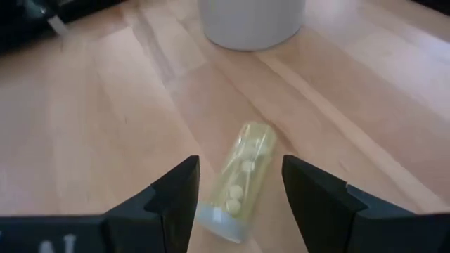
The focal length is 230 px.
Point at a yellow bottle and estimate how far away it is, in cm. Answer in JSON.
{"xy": [238, 178], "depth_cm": 12.9}
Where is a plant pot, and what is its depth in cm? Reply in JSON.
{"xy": [252, 22], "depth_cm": 17.9}
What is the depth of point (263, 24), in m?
0.18
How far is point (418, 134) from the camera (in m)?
0.14
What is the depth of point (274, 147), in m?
0.14
